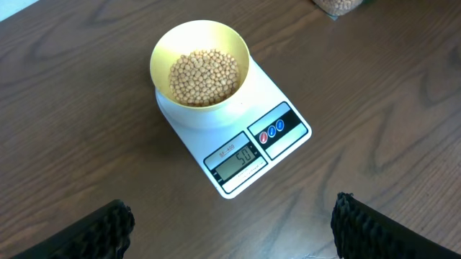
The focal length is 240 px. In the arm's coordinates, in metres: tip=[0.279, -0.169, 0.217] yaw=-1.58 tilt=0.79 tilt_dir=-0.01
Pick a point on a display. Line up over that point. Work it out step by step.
Display: pixel (236, 156)
Where the gripper would land: (231, 211)
Gap right in the picture: about 0.006 m
Gap up in the picture: about 0.068 m
Picture right, in the arm's axes = (cos(yaw), sin(yaw)) = (cos(-1.58), sin(-1.58)) = (-0.009, -1.000)
Picture up, in the arm's axes = (-sin(yaw), cos(yaw)) = (1.000, -0.009)
Move = gap right * picture right + gap up * picture up = 0.006 * (-0.009, -1.000) + 0.068 * (1.000, -0.009) = (0.068, -0.007) m
Goal = tip + move = (0.279, -0.169) + (0.068, -0.007) = (0.347, -0.176) m
Length of the move = sqrt(0.068^2 + (-0.007)^2) = 0.068 m
Lined up before the move (within 0.02 m)? 0.068 >= 0.02, so no
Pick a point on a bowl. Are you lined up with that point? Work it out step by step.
Bowl: pixel (162, 43)
Where the gripper would land: (231, 211)
Gap right in the picture: about -0.086 m
Gap up in the picture: about 0.195 m
Picture right, in the arm's axes = (cos(yaw), sin(yaw)) = (cos(-1.58), sin(-1.58)) = (-0.009, -1.000)
Picture up, in the arm's axes = (-sin(yaw), cos(yaw)) = (1.000, -0.009)
Move = gap right * picture right + gap up * picture up = -0.086 * (-0.009, -1.000) + 0.195 * (1.000, -0.009) = (0.196, 0.084) m
Goal = tip + move = (0.279, -0.169) + (0.196, 0.084) = (0.475, -0.085) m
Length of the move = sqrt(0.196^2 + 0.084^2) = 0.213 m
Lined up (within 0.02 m)? 0.213 >= 0.02, so no
